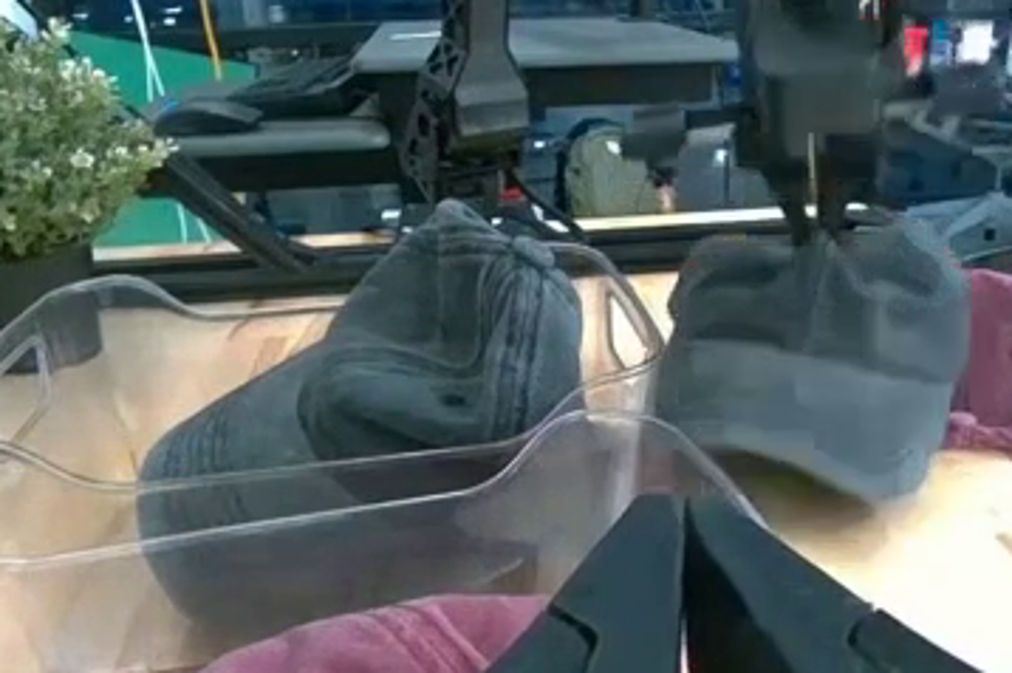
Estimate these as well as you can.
Could you tell me whether the dark grey hat @ (809, 369) would fit into a gap 33 cm wide?
1: Yes 2: No
Answer: 1
distance camera the cloth @ (366, 668)
1: 63.1 cm 2: 25.1 cm 3: 15.8 cm 4: 39.8 cm
Answer: 2
